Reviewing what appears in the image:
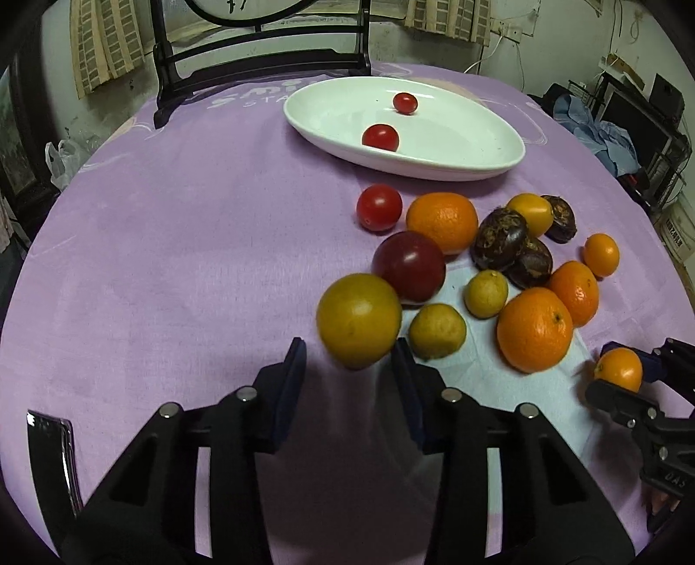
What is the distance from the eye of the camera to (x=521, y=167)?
0.244 metres

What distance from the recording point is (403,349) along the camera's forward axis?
10.8 centimetres

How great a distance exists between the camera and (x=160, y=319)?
0.127 meters

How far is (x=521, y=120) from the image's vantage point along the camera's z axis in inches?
12.60

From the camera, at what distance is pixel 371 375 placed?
12.1 cm

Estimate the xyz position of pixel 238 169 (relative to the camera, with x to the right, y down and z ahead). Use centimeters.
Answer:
(-9.5, -9.3, 20.7)

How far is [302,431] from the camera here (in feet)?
0.341

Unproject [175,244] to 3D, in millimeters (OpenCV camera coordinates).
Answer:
(-119, -22, 157)

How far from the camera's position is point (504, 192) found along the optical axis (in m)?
0.211

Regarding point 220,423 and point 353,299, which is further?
point 353,299

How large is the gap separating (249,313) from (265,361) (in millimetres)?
28

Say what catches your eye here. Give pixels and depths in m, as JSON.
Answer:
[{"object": "glossy white oval dish", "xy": [456, 144], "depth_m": 0.245}, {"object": "round yellow-green fruit", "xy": [359, 320], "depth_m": 0.102}, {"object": "bench", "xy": [174, 261], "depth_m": 0.150}]

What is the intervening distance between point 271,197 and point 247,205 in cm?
1.9

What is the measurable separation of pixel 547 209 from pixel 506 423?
6.24 inches

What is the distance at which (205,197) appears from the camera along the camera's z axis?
18.6 cm

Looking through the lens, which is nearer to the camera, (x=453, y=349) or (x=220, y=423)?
(x=220, y=423)

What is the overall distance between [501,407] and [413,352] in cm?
5.8
